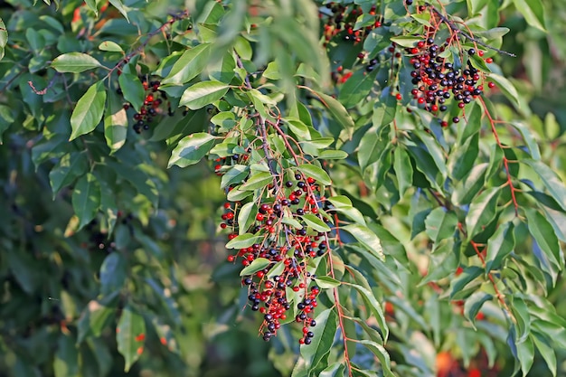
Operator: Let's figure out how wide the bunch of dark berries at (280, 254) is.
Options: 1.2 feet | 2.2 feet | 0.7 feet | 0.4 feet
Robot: 0.4 feet
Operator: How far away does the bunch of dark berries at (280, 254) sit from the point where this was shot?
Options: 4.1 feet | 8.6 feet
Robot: 4.1 feet
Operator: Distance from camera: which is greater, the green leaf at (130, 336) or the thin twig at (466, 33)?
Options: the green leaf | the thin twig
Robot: the green leaf
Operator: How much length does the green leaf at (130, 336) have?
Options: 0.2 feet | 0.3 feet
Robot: 0.3 feet
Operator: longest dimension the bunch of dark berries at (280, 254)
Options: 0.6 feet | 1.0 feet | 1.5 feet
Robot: 0.6 feet
